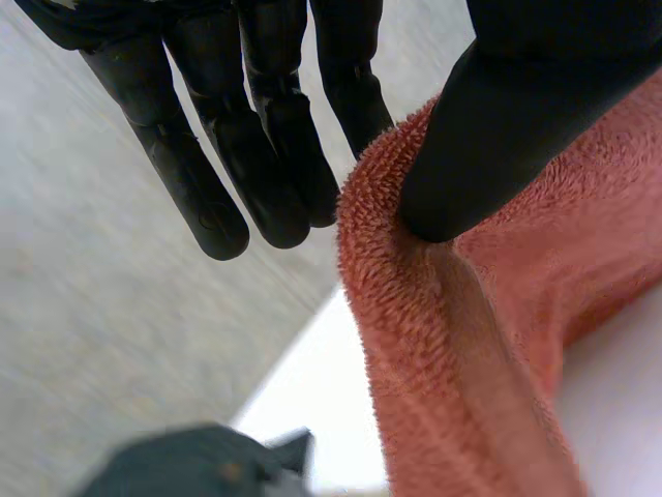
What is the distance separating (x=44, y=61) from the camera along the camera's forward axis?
1.986ft

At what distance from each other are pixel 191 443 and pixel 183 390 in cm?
27.6

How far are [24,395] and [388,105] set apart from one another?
827 millimetres

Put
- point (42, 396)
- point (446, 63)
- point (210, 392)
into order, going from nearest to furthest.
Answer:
point (42, 396), point (210, 392), point (446, 63)

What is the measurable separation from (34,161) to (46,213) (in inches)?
3.11

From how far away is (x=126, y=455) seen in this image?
411mm

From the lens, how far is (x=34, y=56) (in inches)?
23.64

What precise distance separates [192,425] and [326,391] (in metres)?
0.265

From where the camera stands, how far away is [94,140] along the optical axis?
62.7 cm

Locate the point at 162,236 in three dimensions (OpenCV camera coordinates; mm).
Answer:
(-276, -25, 661)

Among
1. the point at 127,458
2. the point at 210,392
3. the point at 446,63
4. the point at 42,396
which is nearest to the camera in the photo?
the point at 127,458

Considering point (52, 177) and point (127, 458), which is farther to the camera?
point (52, 177)

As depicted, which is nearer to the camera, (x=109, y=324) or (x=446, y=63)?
(x=109, y=324)

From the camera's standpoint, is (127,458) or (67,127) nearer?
(127,458)

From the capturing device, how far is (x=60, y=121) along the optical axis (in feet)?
1.996

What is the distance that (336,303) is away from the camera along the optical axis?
74.8cm

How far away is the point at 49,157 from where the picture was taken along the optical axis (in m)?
0.599

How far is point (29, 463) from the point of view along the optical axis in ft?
1.840

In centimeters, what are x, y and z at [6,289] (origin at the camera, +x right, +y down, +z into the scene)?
(-45.6, 5.2, 56.4)

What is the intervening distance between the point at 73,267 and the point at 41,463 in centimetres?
27.7

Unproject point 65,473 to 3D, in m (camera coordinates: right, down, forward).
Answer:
(-0.383, 0.319, 0.579)

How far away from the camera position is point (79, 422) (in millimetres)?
590

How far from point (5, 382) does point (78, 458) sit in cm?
14.8
